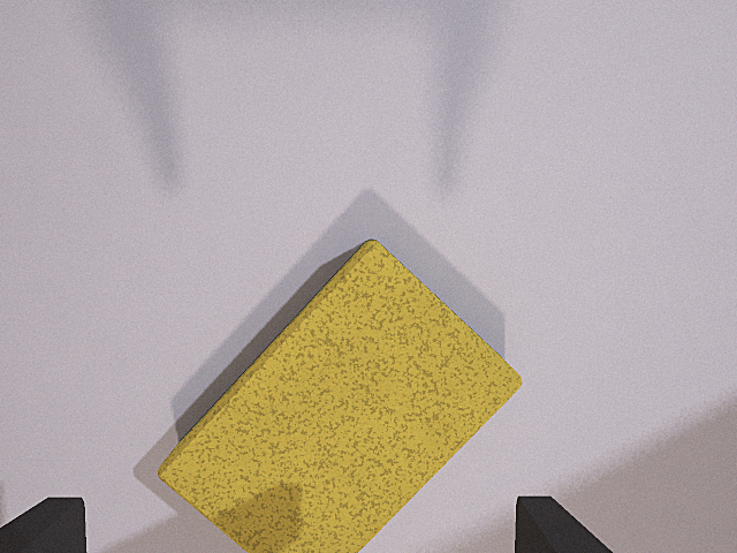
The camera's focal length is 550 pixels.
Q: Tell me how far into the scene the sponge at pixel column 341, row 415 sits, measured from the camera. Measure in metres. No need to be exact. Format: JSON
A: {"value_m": 0.18}
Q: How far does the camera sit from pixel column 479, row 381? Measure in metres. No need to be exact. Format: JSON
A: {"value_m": 0.18}
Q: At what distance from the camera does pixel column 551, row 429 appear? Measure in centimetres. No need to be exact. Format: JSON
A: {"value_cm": 21}
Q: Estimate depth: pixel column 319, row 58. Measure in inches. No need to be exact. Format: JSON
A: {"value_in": 8}
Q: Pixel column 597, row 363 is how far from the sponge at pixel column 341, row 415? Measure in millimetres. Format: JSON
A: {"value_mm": 99}
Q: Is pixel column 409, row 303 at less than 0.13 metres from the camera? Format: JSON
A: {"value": false}
